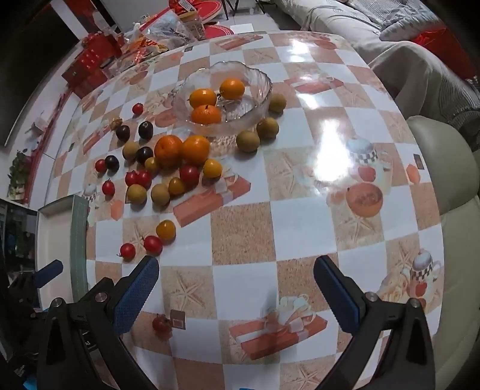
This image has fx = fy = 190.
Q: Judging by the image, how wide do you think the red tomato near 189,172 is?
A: Roughly 2.3 cm
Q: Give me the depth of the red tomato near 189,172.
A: Roughly 20.1 cm
